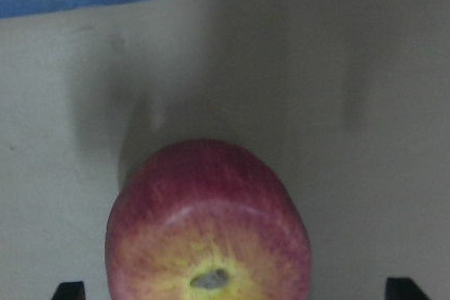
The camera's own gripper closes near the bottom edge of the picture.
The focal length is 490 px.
Could you work out how far sideways the hand needs to shift to line up with the apple at [208, 249]?
left 8 millimeters
Compute the depth of the apple at [208, 249] in camera coordinates.
156 millimeters
From the end effector's own viewpoint, up or down to point at the apple at [208, 249]?
up
